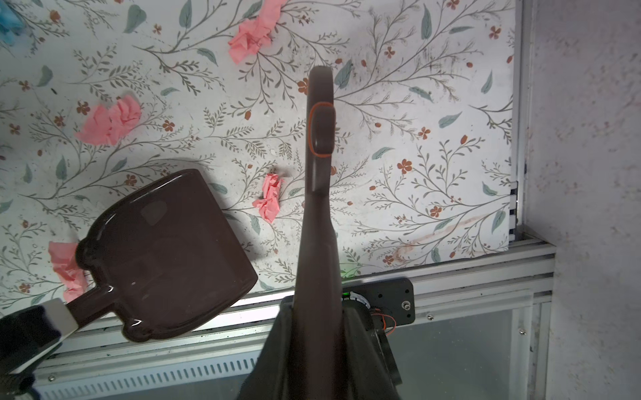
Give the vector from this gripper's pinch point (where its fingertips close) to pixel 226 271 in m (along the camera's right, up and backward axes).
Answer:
(-0.116, -0.041, -0.190)

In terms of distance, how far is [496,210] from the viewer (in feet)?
1.04

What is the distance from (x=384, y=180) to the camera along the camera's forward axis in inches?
12.02

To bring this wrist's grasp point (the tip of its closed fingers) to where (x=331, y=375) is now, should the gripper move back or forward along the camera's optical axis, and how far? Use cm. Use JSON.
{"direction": "back", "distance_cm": 2.4}

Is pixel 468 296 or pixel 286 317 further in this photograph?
pixel 468 296

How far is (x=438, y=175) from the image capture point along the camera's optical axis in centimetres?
30.5

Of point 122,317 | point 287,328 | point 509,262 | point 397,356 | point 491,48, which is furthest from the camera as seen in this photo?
point 397,356

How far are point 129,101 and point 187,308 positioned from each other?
24.4 centimetres

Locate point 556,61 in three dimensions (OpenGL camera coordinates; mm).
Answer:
(311, 163, -292)

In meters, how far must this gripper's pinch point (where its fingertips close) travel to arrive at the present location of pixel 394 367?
0.18

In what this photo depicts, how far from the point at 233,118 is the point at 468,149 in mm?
310

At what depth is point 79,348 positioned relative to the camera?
0.35m

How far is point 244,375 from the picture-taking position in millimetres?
367

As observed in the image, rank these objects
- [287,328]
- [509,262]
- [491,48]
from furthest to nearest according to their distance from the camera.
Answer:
[509,262] → [491,48] → [287,328]

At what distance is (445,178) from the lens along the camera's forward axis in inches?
12.04

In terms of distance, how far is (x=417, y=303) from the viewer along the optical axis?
13.46 inches

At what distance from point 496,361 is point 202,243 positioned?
49.3 centimetres

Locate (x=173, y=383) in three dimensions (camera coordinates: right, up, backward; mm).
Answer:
(-239, -292, -369)

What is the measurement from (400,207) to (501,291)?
20.8 cm

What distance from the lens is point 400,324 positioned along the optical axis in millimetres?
347

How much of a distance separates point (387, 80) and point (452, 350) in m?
0.40

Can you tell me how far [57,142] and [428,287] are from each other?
1.776 ft

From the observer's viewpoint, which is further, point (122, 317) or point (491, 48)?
point (491, 48)

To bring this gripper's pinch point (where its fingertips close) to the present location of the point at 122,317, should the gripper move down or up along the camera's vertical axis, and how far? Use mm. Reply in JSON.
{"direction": "down", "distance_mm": 77}

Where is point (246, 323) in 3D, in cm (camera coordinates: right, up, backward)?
(-11.2, -18.9, -34.9)

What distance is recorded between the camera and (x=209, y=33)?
265 mm

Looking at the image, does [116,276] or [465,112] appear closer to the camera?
[116,276]
